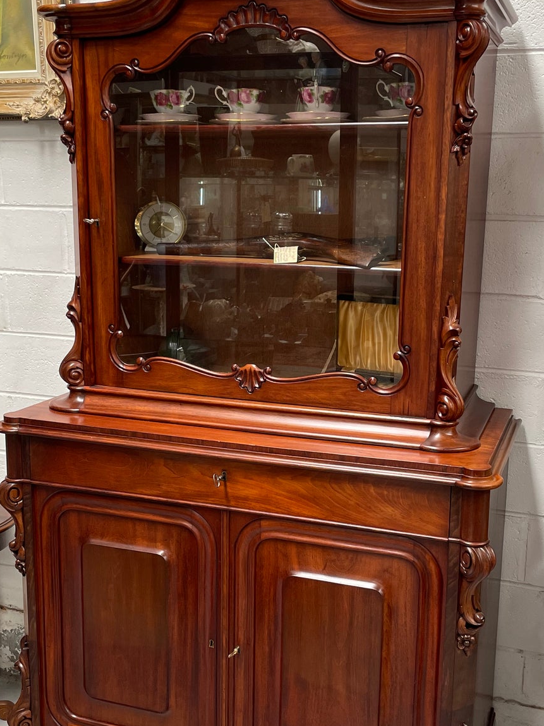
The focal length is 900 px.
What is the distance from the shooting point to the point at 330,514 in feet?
6.14

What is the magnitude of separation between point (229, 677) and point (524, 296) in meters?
1.15

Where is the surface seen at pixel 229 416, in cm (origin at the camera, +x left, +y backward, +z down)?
(9, -198, 12)

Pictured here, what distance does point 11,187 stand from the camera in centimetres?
267

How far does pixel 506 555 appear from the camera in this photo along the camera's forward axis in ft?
7.69

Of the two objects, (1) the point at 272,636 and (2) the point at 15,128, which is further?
(2) the point at 15,128

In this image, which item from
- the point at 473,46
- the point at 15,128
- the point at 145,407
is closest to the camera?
the point at 473,46

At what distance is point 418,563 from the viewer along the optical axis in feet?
6.01

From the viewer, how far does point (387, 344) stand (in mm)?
1906

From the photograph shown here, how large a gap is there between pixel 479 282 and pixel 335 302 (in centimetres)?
44

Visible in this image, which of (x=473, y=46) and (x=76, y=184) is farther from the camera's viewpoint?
(x=76, y=184)

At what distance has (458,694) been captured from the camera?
1.87 metres

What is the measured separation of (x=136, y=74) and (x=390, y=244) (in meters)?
0.67

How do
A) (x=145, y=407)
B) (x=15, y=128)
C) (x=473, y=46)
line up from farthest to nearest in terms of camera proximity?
(x=15, y=128) > (x=145, y=407) > (x=473, y=46)

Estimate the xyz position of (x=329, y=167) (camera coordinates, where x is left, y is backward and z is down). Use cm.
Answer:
(-12, -196, -42)

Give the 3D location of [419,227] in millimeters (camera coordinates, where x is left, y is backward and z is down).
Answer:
(-293, -1815, -268)

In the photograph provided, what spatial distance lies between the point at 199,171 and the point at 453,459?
86 cm

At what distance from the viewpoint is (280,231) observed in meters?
2.02

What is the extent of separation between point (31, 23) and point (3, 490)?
51.1 inches

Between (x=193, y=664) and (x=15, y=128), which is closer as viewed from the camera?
(x=193, y=664)

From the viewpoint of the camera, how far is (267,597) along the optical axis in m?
1.96

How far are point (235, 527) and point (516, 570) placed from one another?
827 millimetres

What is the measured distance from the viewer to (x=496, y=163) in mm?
2210
